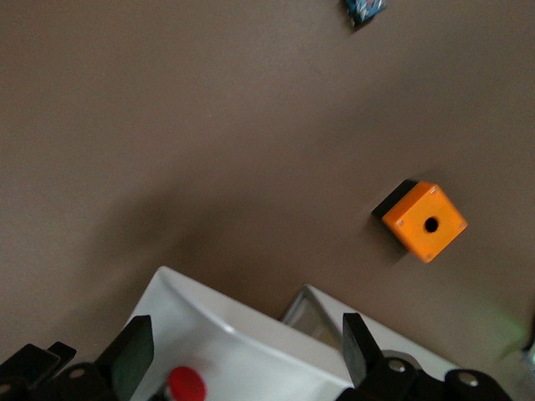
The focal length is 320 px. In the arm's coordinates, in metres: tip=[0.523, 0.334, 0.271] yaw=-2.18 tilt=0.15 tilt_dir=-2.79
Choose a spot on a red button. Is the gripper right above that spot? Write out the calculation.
Red button: at (186, 384)
Going straight down, the gripper lands at: (234, 206)
Gap right in the image ≈ -0.051 m
Gap up in the image ≈ -0.120 m
Image right, in the arm's axes = (cos(yaw), sin(yaw)) = (cos(-2.18), sin(-2.18)) = (-0.572, -0.820)
Image up, in the arm's axes = (-sin(yaw), cos(yaw)) = (0.820, -0.572)
Move = gap right · image right + gap up · image up = -0.051 · (-0.572, -0.820) + (-0.120) · (0.820, -0.572) = (-0.069, 0.110) m
Target = tip + move = (0.523, 0.334) + (-0.069, 0.110) = (0.454, 0.444) m
Distance to move = √((-0.069)² + 0.110²) = 0.130 m
Lined up (within 0.02 m)? 0.130 ≥ 0.02, so no
